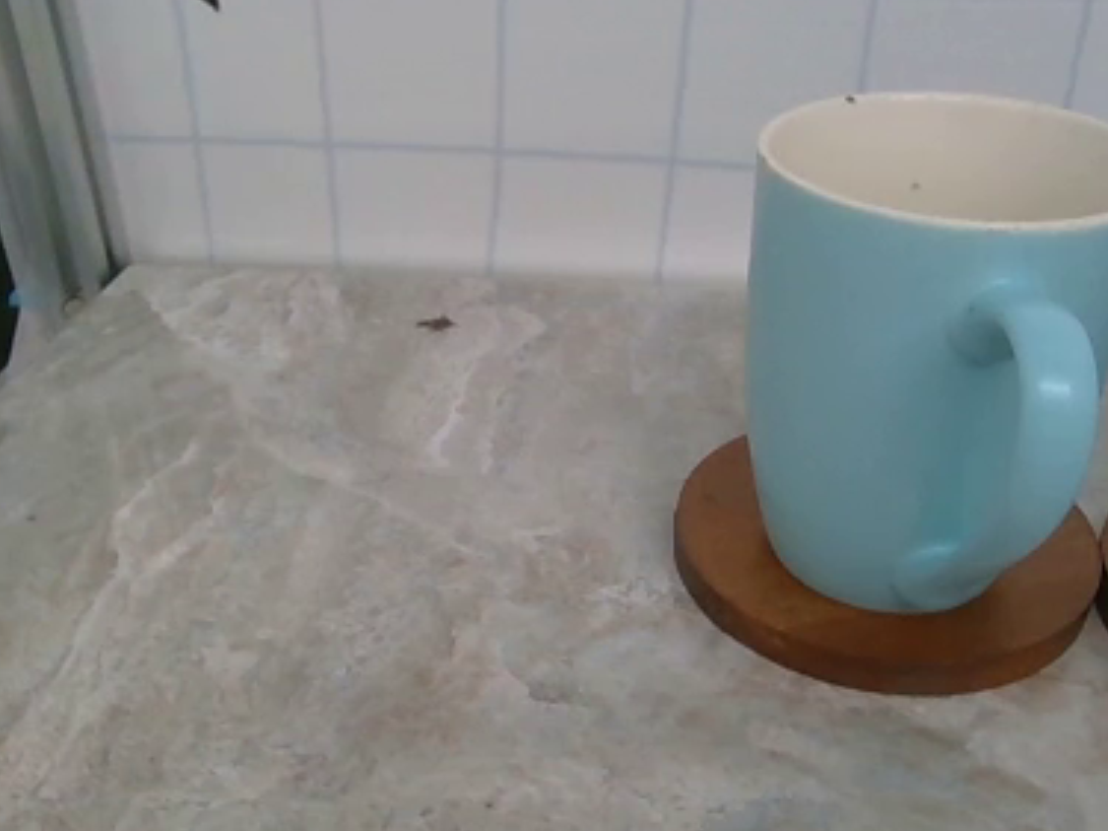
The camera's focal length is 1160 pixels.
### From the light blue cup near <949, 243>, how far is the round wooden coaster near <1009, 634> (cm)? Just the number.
10.9

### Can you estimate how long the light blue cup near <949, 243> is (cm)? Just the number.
12.2

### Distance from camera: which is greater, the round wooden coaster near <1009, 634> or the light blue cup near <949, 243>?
round wooden coaster

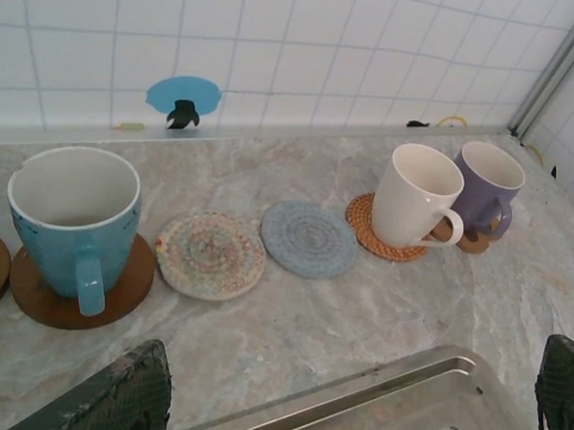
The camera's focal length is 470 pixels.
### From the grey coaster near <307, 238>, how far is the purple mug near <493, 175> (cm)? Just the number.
25.8

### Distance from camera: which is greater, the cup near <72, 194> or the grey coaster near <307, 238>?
grey coaster

